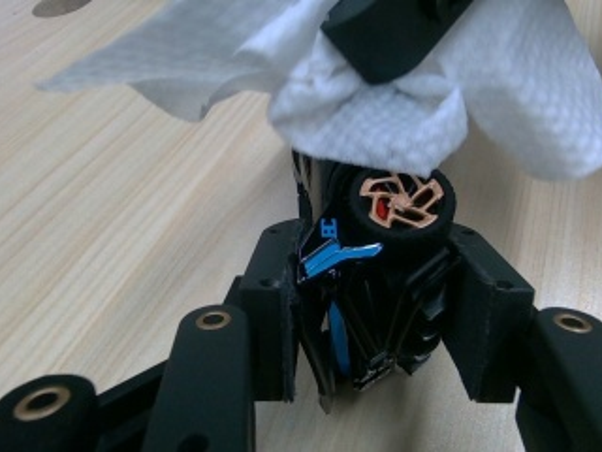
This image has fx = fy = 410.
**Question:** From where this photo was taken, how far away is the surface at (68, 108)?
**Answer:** 24.2 centimeters.

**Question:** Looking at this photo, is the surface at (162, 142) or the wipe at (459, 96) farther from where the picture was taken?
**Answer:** The surface at (162, 142).

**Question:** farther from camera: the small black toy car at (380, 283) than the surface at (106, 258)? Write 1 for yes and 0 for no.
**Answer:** 0

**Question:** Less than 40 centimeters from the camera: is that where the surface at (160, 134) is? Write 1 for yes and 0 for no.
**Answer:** 1

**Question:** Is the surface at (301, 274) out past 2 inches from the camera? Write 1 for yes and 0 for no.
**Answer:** 1

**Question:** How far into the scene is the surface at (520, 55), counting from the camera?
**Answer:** 8.5 centimeters.

